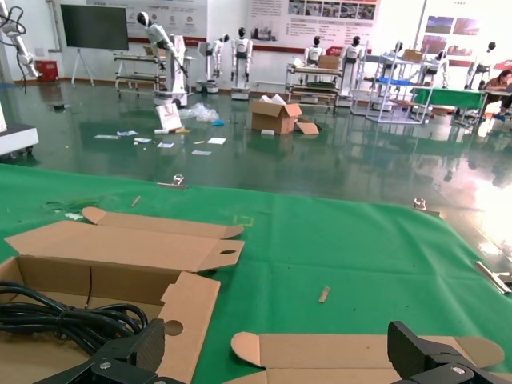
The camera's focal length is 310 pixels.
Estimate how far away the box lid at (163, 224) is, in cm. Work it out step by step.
Real size ≈ 30.0 cm
Edges: (82, 214), (238, 234)
Size in pixels = sqrt((238 - 82)^2 + (234 - 214)^2) = 157 px
Distance = focal length * real size / size in pixels = 310 * 30.0 / 157 = 59.2 cm
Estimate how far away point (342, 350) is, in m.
0.356
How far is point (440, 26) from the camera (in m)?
5.084
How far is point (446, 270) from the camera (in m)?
0.513
